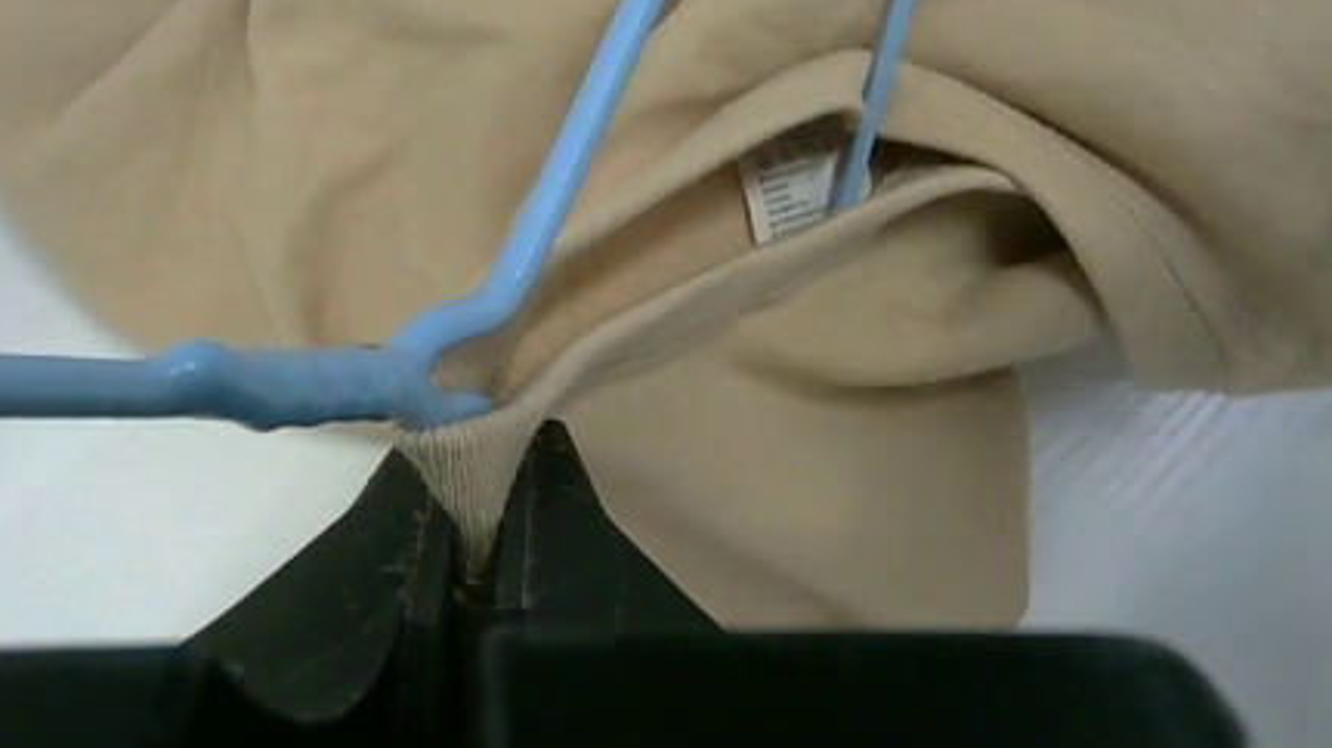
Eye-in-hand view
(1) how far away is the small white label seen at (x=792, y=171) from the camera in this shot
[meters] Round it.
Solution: 0.23 meters from the camera.
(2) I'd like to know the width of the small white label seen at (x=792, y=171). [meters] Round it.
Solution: I'd estimate 0.02 meters.
